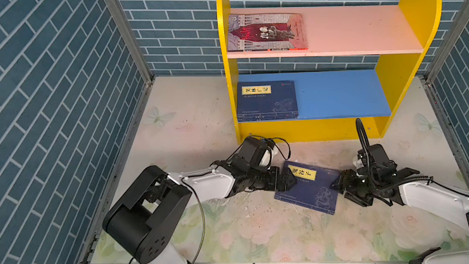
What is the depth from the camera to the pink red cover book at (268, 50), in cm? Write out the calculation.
Opposite edges: (229, 51), (308, 49)
Actual size ≈ 19.5 cm
Apparent size = √((308 − 229)² + (51 − 49)²) = 79 px
Focal length ≈ 300 px
Distance from the camera = focal length × actual size / apparent size = 300 × 19.5 / 79 = 74.1 cm
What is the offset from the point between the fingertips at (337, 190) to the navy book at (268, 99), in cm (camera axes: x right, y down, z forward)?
-21.3, -27.8, 4.2
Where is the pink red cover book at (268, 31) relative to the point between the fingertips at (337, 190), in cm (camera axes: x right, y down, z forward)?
-20.7, -45.3, -13.8
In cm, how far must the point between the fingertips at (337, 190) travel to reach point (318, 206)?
7.7
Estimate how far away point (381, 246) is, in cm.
82.2
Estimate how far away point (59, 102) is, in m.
0.771
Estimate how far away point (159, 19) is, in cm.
108.1
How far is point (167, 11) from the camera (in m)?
1.055
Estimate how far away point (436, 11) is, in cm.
68.1
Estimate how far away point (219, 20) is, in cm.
66.6
